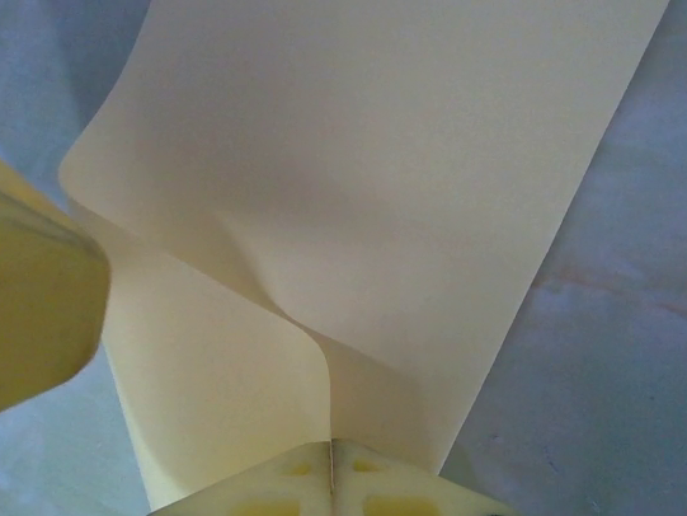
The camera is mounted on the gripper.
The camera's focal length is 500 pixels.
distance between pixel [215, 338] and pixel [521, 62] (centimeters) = 7.9
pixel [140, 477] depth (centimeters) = 10.9
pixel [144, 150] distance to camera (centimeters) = 11.2
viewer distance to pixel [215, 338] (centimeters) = 10.4
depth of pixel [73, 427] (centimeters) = 11.6
